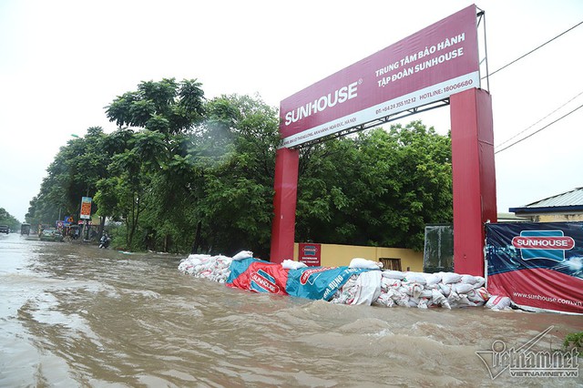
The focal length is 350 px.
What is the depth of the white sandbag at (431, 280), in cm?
729.9
